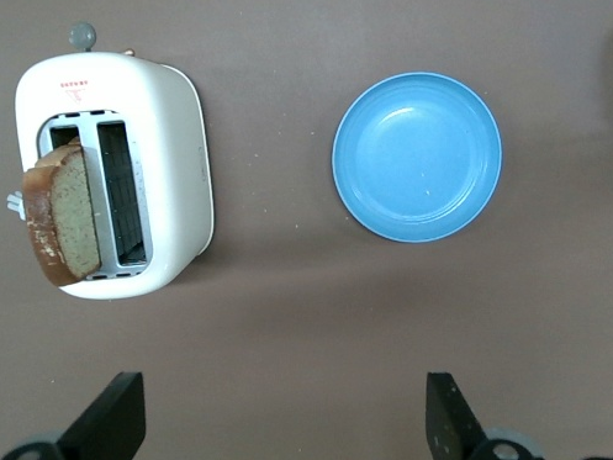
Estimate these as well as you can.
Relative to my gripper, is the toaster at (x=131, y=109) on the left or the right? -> left
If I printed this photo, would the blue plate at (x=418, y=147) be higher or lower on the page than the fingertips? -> higher
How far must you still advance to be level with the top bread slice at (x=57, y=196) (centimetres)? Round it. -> around 20 cm
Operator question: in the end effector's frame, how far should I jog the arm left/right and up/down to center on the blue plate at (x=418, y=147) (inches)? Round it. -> right 5 in; up 4 in
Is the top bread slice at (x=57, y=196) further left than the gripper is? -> yes
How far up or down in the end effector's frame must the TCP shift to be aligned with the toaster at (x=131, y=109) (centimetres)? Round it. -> up 12 cm
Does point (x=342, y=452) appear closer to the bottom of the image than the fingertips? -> yes
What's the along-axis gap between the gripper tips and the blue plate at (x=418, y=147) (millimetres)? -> around 419 mm
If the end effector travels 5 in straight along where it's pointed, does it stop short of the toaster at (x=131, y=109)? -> yes
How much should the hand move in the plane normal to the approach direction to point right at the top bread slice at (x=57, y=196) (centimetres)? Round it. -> left 19 cm; up 5 cm
